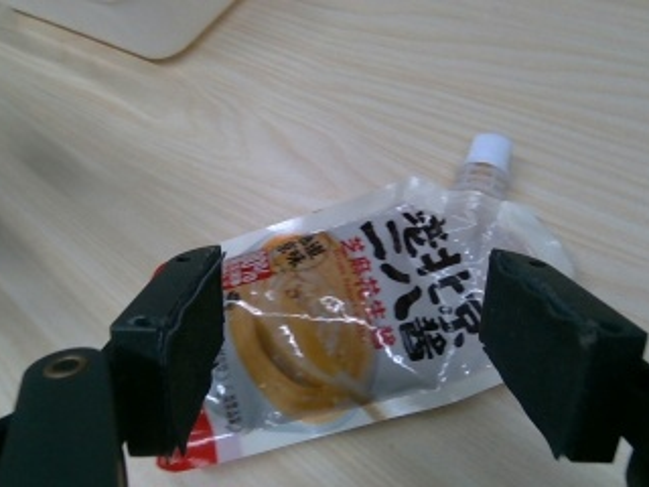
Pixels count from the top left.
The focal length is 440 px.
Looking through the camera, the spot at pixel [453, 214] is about 7.4 inches away.
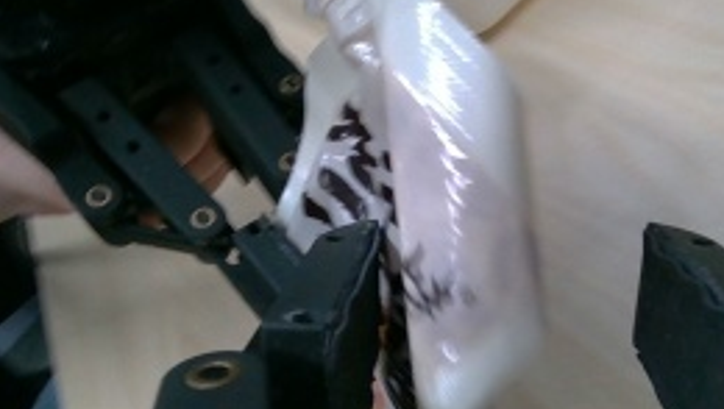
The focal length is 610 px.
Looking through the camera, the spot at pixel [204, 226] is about 6.1 inches away.
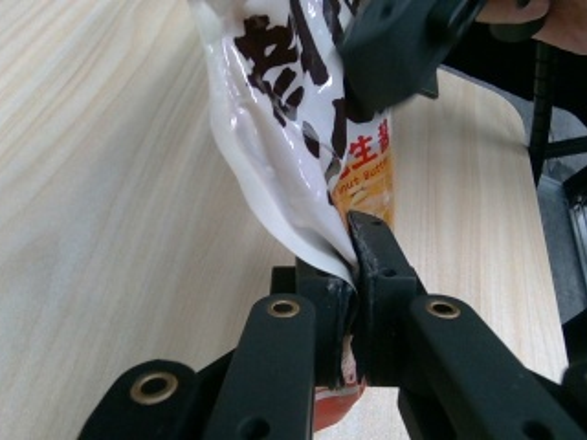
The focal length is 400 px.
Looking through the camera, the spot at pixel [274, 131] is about 3.1 inches away.
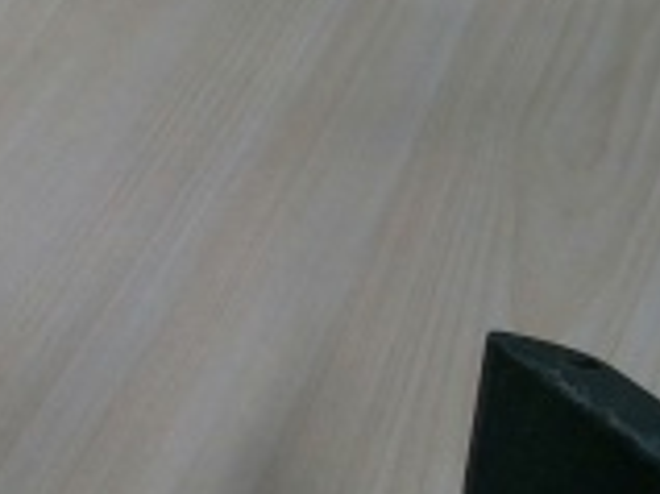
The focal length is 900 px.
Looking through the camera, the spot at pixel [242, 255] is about 7.3 inches away.
